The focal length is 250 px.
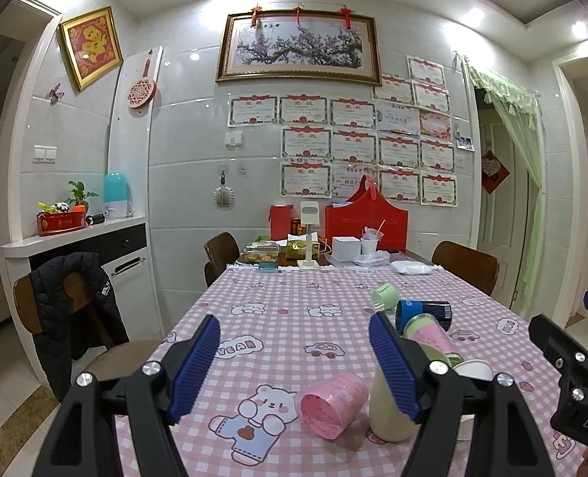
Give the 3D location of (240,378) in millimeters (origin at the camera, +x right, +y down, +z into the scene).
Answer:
(-79, 203, 321)

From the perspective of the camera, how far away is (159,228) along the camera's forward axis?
1401 millimetres

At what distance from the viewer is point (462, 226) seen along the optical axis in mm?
1386

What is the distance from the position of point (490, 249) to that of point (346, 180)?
5.732ft

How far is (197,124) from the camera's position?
1.29 m

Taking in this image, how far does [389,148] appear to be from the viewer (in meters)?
1.31

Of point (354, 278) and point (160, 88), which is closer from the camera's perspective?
point (354, 278)

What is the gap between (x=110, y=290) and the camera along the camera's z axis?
2.566 ft

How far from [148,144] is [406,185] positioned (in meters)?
1.57

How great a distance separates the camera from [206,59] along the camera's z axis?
121.4 cm

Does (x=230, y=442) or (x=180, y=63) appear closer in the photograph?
(x=230, y=442)

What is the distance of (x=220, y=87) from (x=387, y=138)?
3.351 feet

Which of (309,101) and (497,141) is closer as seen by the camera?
(309,101)

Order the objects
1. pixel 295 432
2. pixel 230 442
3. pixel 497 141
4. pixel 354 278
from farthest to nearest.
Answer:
pixel 497 141
pixel 354 278
pixel 295 432
pixel 230 442

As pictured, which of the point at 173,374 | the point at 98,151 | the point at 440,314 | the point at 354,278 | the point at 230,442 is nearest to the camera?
the point at 173,374

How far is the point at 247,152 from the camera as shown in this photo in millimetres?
1326

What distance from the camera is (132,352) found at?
0.75 meters

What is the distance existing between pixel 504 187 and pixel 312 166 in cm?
187.3

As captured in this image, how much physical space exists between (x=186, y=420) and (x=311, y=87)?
1.52 meters

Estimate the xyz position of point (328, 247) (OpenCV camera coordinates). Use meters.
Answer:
(0.167, 0.045, 1.220)

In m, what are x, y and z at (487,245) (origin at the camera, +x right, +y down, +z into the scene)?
(1.890, 0.042, 1.925)

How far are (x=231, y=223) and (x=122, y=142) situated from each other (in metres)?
0.94

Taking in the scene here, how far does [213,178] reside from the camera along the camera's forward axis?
4.435ft
